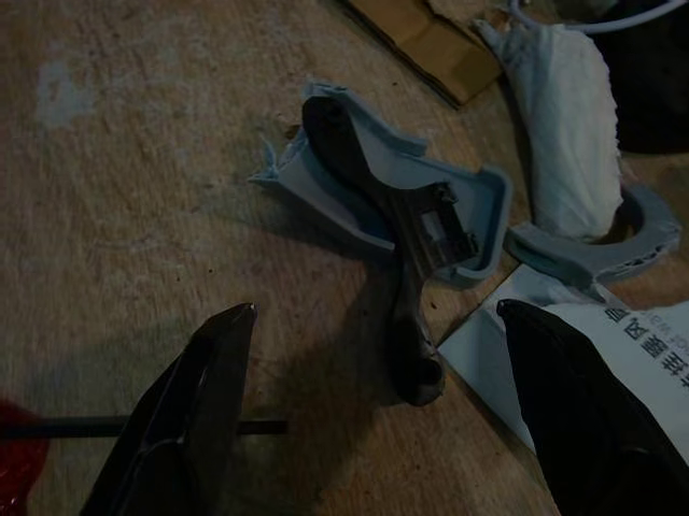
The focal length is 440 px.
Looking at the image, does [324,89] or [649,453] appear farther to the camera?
[324,89]

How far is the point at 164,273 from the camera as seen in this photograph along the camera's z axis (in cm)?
15.1

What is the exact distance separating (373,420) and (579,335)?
0.074 meters

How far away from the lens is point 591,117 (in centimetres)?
16.2

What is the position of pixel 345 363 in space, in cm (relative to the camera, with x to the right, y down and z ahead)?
(0.1, 3.7, 14.4)

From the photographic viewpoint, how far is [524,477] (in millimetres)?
133

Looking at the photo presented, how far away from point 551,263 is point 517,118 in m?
0.071

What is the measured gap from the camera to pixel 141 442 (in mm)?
65

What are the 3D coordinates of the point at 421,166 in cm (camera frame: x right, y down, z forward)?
(3.0, -3.3, 17.0)

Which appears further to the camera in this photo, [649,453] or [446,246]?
[446,246]

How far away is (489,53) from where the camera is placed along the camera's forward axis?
0.203 metres

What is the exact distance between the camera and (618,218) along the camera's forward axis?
175 millimetres

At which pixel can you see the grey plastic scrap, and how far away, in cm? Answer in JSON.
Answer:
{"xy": [363, 142], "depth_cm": 16.1}

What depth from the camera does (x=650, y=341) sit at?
0.462ft

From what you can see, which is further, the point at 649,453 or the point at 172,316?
the point at 172,316

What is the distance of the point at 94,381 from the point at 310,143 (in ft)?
0.331

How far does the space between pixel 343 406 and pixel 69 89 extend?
16.7 centimetres

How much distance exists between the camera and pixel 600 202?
15.8 centimetres
